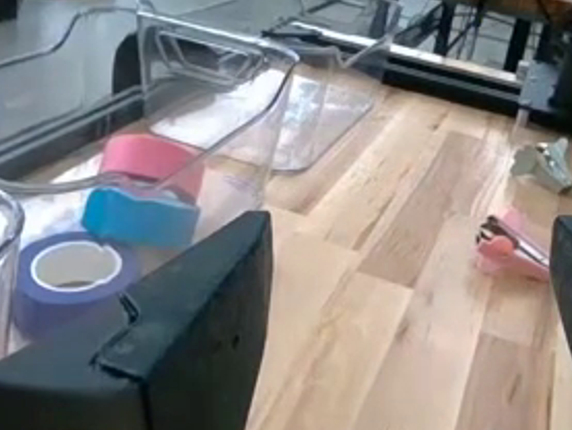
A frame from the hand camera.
A crop window is centered on the pink stapler remover. To re-center it on the blue tape roll seen at (129, 218), which way should it slide, left or right?
Left.

If I'm looking into the lens and want the purple tape roll seen at (77, 269) moved next to the pink stapler remover, do I move it to my right or left?
Left.

Which border of the image, right or left, is nearer to the blue tape roll seen at (129, 218)?
Left.

